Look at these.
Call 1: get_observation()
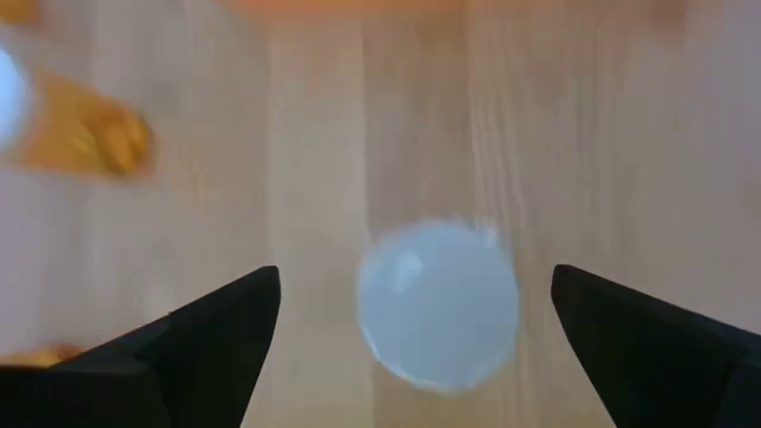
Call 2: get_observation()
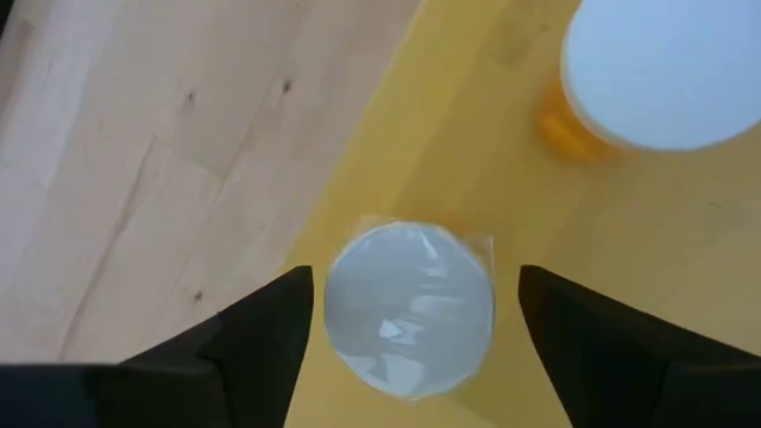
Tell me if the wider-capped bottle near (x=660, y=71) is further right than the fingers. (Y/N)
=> Y
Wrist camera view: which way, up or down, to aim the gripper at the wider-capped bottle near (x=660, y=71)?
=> up
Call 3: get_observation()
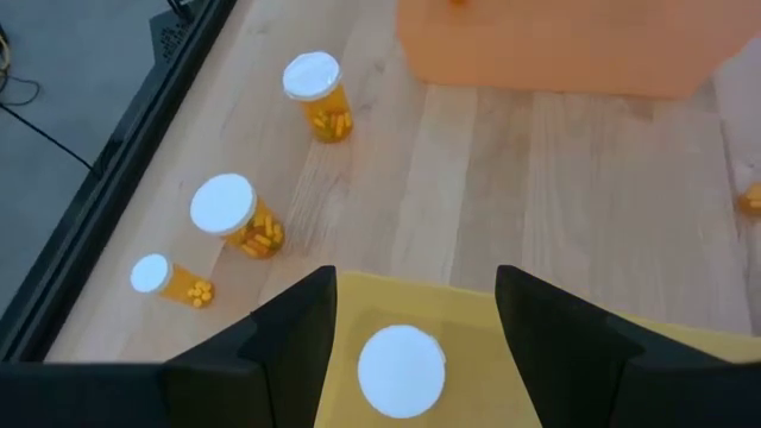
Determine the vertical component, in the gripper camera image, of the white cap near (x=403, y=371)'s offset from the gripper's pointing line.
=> 8.3 cm down
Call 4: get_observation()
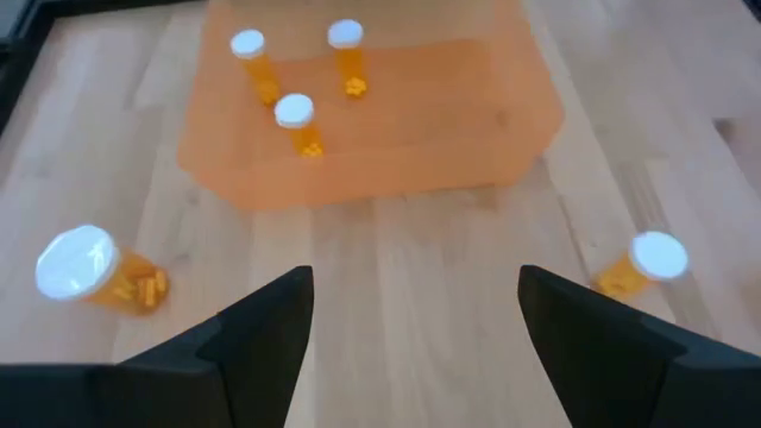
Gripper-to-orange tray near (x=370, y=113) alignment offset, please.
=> 2.3 cm to the left and 2.6 cm up
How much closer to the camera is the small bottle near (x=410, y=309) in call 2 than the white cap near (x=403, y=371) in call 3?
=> 9.7 cm
